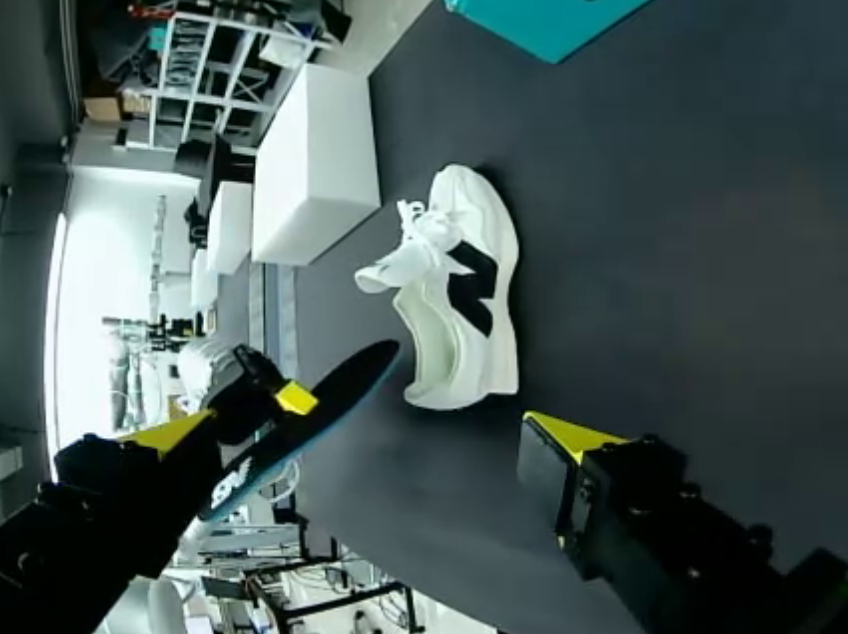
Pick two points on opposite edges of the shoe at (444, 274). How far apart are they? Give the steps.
Real size ~ 23.4 cm
Endpoints: (415, 204), (493, 392)
Apparent size = sqrt((493 - 415)**2 + (392 - 204)**2) = 204 px
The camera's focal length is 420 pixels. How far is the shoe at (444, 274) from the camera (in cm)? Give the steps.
Depth = focal length * real size / apparent size = 420 * 23.4 / 204 = 48.2 cm
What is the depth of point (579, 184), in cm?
38.3
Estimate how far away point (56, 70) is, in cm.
320.6
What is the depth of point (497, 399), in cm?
45.9
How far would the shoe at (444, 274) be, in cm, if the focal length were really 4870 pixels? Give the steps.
Depth = focal length * real size / apparent size = 4870 * 23.4 / 204 = 558.6 cm
